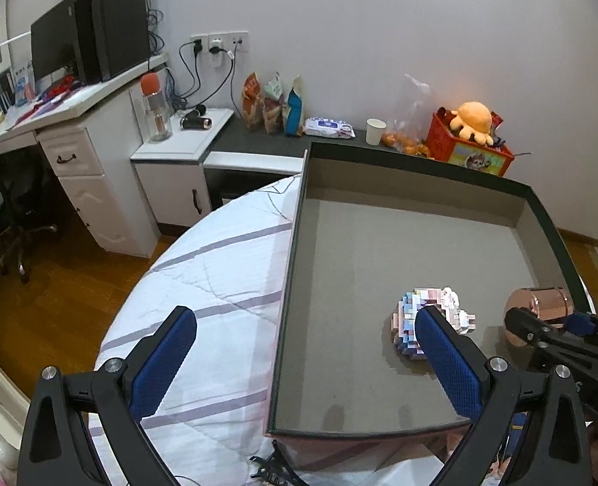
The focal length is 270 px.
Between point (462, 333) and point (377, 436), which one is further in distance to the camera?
point (462, 333)

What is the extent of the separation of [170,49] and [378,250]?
1169 mm

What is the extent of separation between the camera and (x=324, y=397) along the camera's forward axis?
0.499 ft

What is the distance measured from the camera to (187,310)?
10.1cm

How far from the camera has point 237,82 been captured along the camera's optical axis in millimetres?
919

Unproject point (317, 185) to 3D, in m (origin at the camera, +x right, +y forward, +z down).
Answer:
(0.018, 0.261, -0.057)

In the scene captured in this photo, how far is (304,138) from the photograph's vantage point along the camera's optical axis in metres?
0.94

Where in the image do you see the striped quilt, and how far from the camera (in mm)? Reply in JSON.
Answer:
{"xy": [206, 275], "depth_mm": 206}

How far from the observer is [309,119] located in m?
0.98

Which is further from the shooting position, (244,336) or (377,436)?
(244,336)

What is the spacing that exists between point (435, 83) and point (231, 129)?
83.5cm

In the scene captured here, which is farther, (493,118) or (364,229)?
(493,118)

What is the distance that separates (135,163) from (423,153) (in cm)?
110.2

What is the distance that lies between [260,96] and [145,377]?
0.99 meters

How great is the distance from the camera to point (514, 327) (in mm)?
142

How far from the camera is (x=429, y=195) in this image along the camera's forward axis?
257 mm

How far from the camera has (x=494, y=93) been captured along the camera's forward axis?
2.479 feet

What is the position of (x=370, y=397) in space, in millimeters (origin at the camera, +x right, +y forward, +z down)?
(47, 152, 103)
